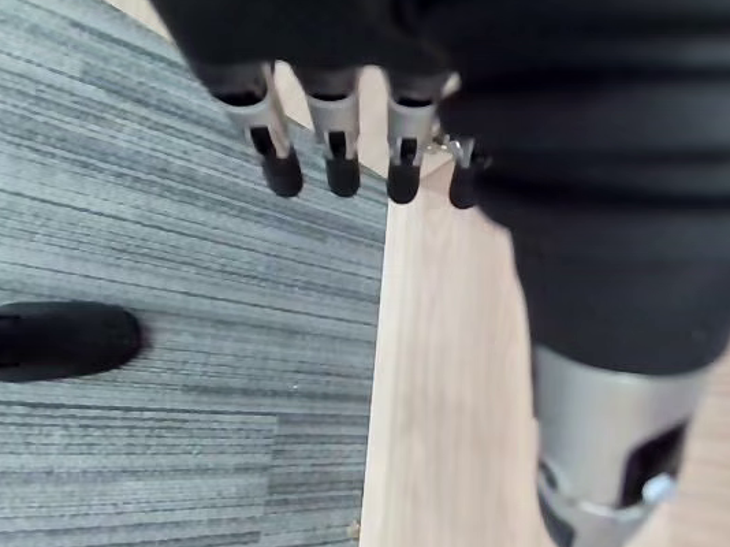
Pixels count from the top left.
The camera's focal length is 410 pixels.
Q: Which one's further back, point column 62, row 112 or point column 301, row 58?
A: point column 62, row 112
Q: depth of point column 155, row 95
Give it in inches. Round it.
A: 18 inches
Q: Depth-wise, which is further back, point column 454, row 498 or point column 59, row 445?
A: point column 454, row 498
Q: How far is point column 155, row 95 to point column 141, row 7? Give it in inches. Round it.
A: 3 inches
Q: Give me the depth of point column 476, row 399. Give it in inches. Round it.
A: 21 inches
Q: Distance of point column 141, row 7 from the lens? Give it in inches. Round it.
A: 16 inches
Q: How far are point column 62, row 112 and point column 301, row 58 from each other? Give it in inches. Round it.
A: 18 inches
